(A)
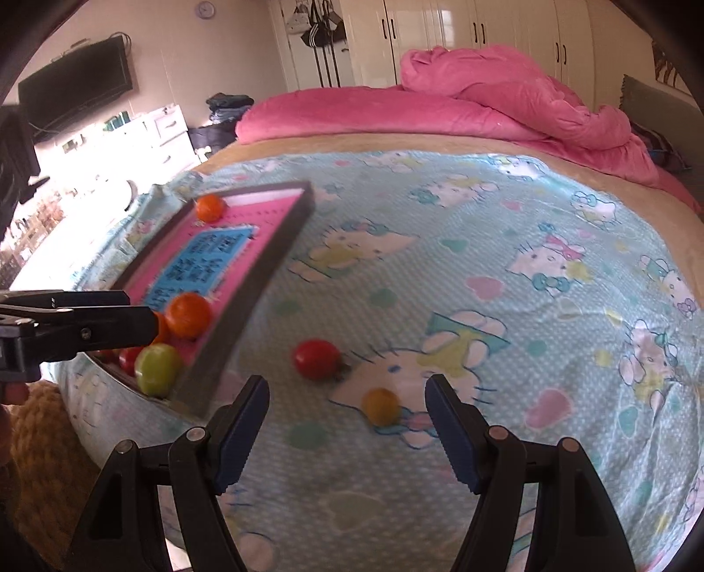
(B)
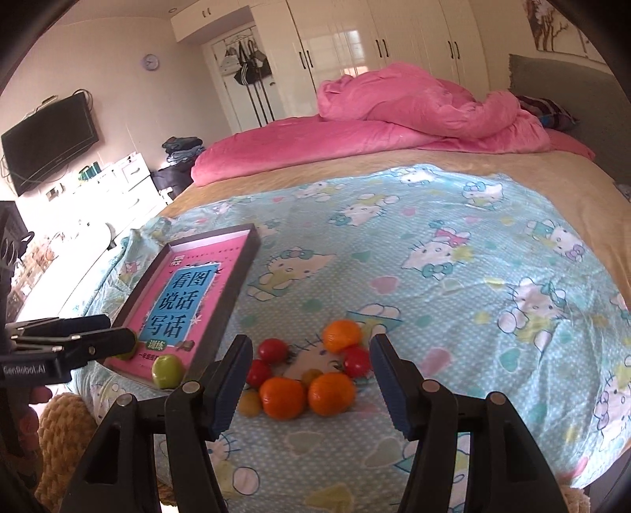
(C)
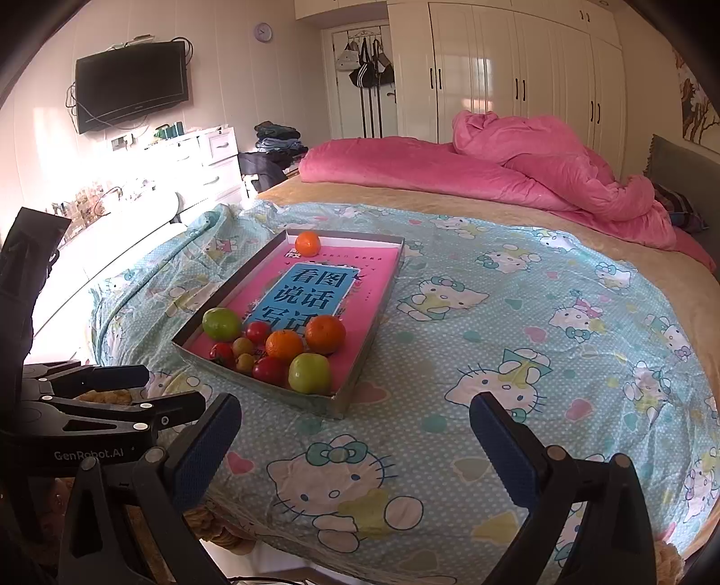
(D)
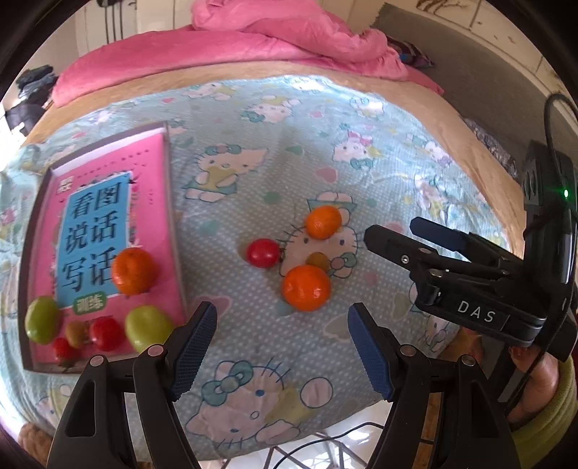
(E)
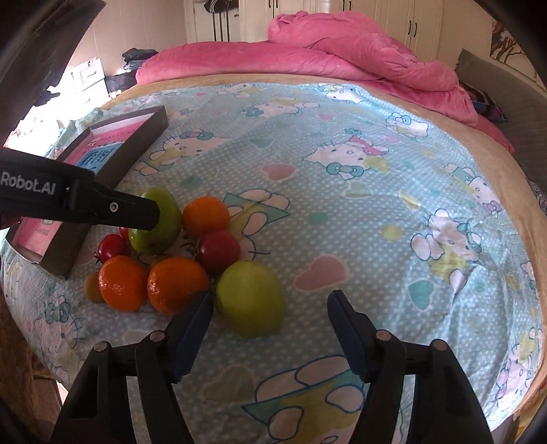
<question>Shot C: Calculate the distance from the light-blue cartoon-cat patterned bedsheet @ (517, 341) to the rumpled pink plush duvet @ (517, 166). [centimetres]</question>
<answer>73.9 centimeters.</answer>
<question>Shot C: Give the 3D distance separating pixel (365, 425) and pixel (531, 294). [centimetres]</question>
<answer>31.2 centimeters.</answer>
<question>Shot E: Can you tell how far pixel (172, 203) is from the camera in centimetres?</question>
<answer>14.0 centimeters.</answer>
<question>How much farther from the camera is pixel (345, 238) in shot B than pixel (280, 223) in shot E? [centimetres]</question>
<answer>20.4 centimeters.</answer>
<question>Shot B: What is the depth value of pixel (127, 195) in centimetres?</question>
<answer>116.0 centimeters.</answer>
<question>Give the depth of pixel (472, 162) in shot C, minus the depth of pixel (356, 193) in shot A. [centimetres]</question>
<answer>38.1 centimeters.</answer>
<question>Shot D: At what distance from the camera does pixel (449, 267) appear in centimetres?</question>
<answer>9.4 centimeters.</answer>
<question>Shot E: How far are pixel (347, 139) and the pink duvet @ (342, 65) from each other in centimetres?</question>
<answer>47.7 centimeters.</answer>
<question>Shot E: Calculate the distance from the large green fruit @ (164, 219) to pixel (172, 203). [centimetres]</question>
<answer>1.5 centimeters.</answer>
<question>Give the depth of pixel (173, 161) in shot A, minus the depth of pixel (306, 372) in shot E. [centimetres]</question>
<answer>103.7 centimeters.</answer>
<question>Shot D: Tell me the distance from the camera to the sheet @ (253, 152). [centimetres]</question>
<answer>28.9 centimeters.</answer>
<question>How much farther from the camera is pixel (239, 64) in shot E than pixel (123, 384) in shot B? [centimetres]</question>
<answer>25.8 centimeters.</answer>
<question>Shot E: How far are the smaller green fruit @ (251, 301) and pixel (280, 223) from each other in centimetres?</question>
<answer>8.2 centimeters.</answer>
